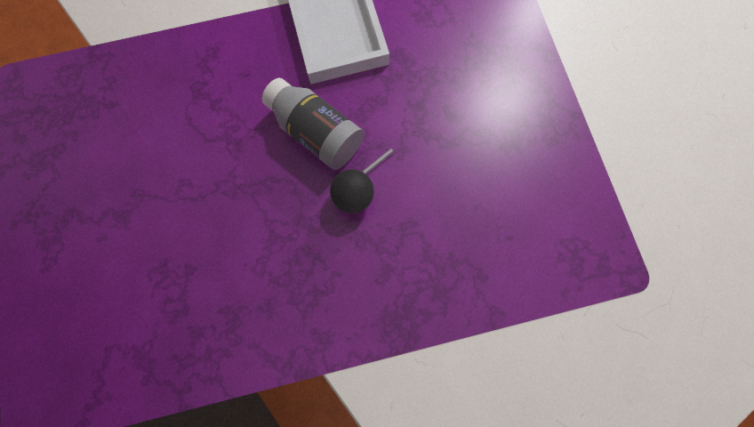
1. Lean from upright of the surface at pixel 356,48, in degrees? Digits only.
90
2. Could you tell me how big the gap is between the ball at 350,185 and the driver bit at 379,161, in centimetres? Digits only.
0.9
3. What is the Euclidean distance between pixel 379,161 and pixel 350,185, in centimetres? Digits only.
5.5
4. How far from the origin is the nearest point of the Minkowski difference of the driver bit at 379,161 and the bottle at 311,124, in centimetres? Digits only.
1.8
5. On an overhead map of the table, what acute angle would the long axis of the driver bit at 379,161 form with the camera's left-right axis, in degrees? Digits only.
40
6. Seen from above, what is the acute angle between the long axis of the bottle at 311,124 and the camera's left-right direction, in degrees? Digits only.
40
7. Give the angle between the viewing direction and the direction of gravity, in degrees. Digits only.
14
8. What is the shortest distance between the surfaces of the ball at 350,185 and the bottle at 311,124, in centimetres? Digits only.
0.9
